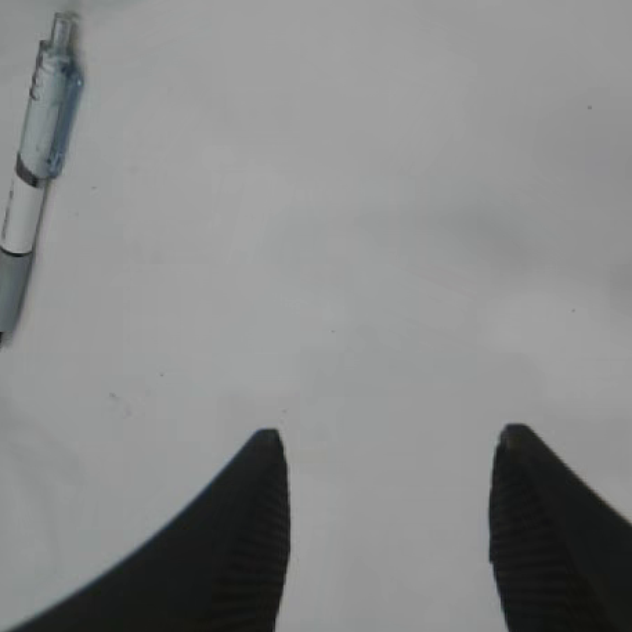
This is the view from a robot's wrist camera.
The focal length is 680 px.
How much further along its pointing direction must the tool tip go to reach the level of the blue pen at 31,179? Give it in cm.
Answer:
16.1 cm.
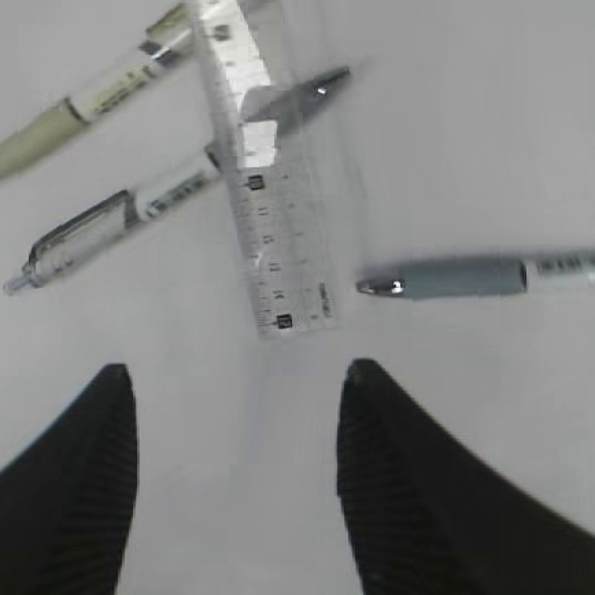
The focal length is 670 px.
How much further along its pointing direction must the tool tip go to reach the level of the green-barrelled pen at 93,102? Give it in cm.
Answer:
13.4 cm.
